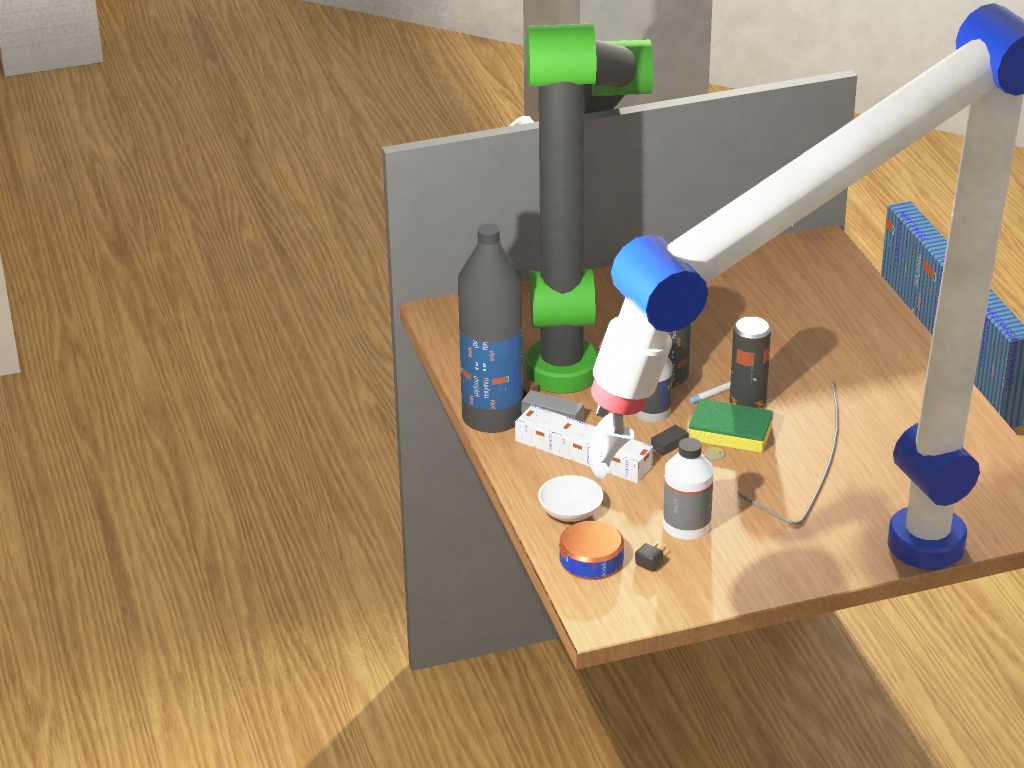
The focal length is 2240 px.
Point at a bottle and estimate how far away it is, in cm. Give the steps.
Position in the image: (490, 336)
Opposite edges: (459, 328), (521, 327)
Apparent span = sqrt((521 - 459)**2 + (328 - 327)**2) = 62 px
Real span ~ 8.6 cm
Depth = focal length * real span / apparent span = 2240 * 8.6 / 62 = 310.7 cm
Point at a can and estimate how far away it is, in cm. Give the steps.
Position in the image: (591, 549)
Opposite edges: (559, 550), (623, 550)
Apparent span = 623 - 559 = 64 px
Real span ~ 8.3 cm
Depth = focal length * real span / apparent span = 2240 * 8.3 / 64 = 290.5 cm
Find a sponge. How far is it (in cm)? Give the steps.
Position in the image: (731, 425)
Opposite edges: (691, 419), (769, 432)
Apparent span = sqrt((769 - 691)**2 + (432 - 419)**2) = 79 px
Real span ~ 11.1 cm
Depth = focal length * real span / apparent span = 2240 * 11.1 / 79 = 314.7 cm
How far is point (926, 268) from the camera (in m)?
4.616
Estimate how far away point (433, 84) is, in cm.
567.9
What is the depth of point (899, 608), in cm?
401.5
